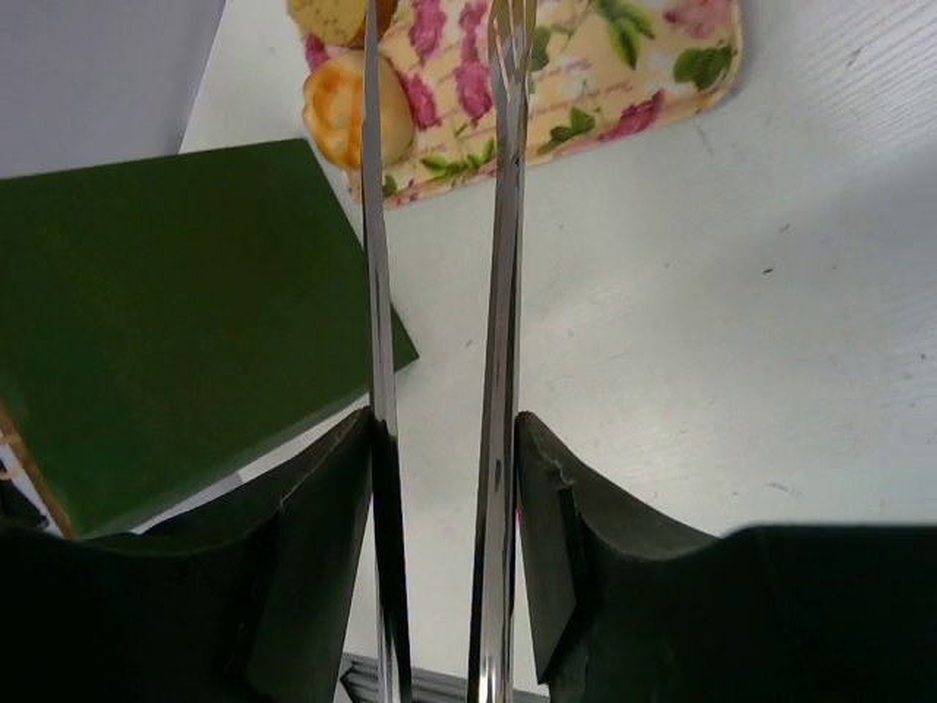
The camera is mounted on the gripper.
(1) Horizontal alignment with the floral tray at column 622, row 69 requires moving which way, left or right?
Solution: right
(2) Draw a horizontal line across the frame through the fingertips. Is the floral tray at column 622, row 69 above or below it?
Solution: above
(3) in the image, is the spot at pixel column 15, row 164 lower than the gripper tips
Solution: no
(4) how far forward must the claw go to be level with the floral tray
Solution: 20.9 cm
